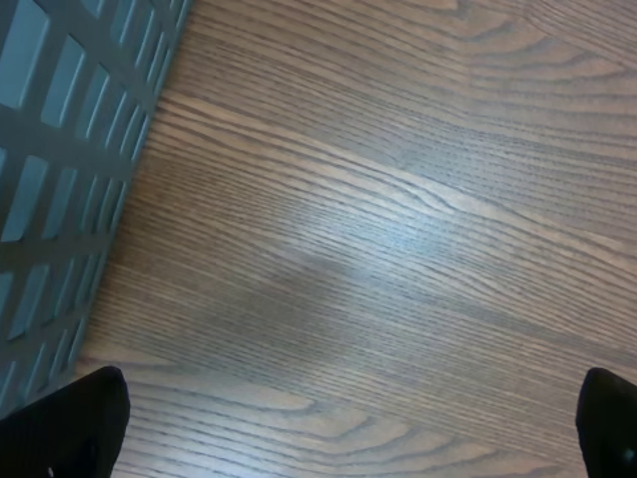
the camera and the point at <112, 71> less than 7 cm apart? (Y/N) N
